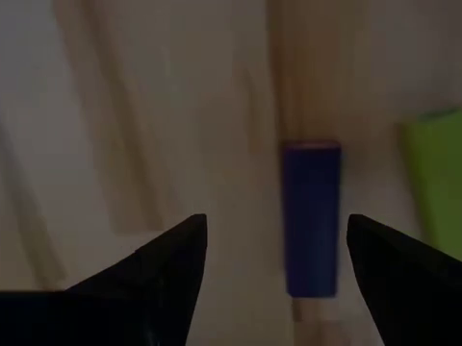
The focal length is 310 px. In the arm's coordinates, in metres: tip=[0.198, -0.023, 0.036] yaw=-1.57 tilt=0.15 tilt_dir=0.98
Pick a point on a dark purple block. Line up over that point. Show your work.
Dark purple block: at (310, 216)
Spot straight below the gripper: (281, 196)
Error right in the picture ≈ 0.014 m
Error up in the picture ≈ -0.009 m
Picture right, in the arm's axes = (cos(yaw), sin(yaw)) = (cos(-1.57), sin(-1.57)) = (0.001, -1.000)
Picture up, in the arm's axes = (-sin(yaw), cos(yaw)) = (1.000, 0.001)
Move = error right * picture right + error up * picture up = 0.014 * (0.001, -1.000) + (-0.009) * (1.000, 0.001) = (-0.009, -0.014) m
Goal = tip + move = (0.198, -0.023) + (-0.009, -0.014) = (0.189, -0.037) m
Length of the move = sqrt((-0.009)^2 + (-0.014)^2) = 0.017 m
Lined up already (within 0.02 m)? 0.017 < 0.02, so yes
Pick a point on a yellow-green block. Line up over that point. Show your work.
Yellow-green block: at (448, 187)
Spot straight below the gripper: (281, 196)
Error right in the picture ≈ 0.068 m
Error up in the picture ≈ 0.009 m
Picture right, in the arm's axes = (cos(yaw), sin(yaw)) = (cos(-1.57), sin(-1.57)) = (0.001, -1.000)
Picture up, in the arm's axes = (-sin(yaw), cos(yaw)) = (1.000, 0.001)
Move = error right * picture right + error up * picture up = 0.068 * (0.001, -1.000) + 0.009 * (1.000, 0.001) = (0.009, -0.068) m
Goal = tip + move = (0.198, -0.023) + (0.009, -0.068) = (0.207, -0.091) m
Length of the move = sqrt(0.009^2 + (-0.068)^2) = 0.069 m
Lined up already (within 0.02 m)? 0.069 >= 0.02, so no
